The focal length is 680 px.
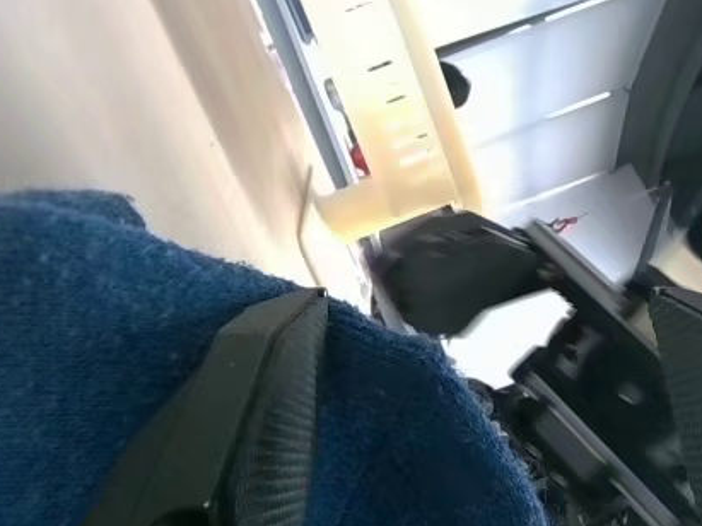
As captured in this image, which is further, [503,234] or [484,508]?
[503,234]

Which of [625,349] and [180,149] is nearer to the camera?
[625,349]

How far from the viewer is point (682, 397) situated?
0.283 feet

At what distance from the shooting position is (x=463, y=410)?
0.337ft

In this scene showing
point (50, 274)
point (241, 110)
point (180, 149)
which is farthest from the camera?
point (241, 110)

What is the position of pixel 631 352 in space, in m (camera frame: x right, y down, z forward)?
(0.071, 0.023, 0.164)

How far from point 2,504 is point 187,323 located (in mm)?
30

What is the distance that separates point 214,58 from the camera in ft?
1.190

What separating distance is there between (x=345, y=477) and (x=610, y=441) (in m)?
0.087

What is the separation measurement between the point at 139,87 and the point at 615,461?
0.611 feet

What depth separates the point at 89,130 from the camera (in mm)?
181

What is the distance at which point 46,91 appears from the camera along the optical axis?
167 mm

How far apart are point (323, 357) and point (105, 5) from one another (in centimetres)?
17.6

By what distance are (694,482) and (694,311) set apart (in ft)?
0.072

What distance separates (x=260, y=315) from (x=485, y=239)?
8.5 centimetres

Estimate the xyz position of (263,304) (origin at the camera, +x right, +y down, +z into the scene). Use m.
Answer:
(-0.012, 0.006, 0.097)

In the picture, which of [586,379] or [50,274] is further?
[586,379]

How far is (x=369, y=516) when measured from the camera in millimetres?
104

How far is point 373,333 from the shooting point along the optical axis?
4.18 inches

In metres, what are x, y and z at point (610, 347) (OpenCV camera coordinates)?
(0.067, 0.022, 0.168)

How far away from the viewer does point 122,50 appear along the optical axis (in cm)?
22.8

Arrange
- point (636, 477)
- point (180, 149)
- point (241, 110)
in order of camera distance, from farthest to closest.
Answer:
point (241, 110) > point (180, 149) > point (636, 477)

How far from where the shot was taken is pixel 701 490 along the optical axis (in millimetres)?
80
